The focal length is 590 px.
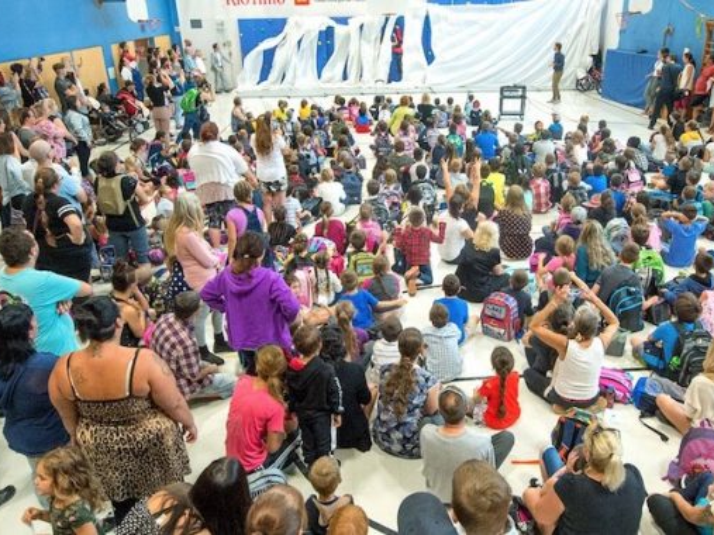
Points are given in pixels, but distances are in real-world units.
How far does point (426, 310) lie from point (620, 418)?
2041mm

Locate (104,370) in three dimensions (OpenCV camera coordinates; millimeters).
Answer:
(-1042, 430, 2539)

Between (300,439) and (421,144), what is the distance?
723 cm

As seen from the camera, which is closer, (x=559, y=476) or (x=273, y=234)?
(x=559, y=476)

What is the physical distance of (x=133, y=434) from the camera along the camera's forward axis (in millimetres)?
2673

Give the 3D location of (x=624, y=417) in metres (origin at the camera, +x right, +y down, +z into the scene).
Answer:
(1.84, 1.03, 3.91)

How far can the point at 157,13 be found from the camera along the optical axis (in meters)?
19.2

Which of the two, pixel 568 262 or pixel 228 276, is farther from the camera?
pixel 568 262

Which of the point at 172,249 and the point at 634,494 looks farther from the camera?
the point at 172,249

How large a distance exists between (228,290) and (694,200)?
571 centimetres

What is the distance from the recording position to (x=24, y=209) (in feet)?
15.0

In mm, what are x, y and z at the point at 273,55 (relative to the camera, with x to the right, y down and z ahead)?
(-2619, -6756, 19019)

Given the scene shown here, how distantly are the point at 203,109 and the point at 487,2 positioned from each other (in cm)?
1132

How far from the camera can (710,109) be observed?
12079 mm

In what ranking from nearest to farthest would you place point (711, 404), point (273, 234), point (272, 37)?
point (711, 404)
point (273, 234)
point (272, 37)

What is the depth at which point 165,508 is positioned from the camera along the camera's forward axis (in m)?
2.09

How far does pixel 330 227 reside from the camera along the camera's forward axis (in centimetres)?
617

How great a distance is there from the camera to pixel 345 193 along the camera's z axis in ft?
26.9

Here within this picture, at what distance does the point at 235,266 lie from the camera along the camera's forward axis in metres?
3.56

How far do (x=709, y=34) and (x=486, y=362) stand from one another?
467 inches

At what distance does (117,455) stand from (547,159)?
6847mm

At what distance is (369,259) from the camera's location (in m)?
5.22

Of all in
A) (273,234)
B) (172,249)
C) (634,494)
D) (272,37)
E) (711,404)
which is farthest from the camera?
(272,37)
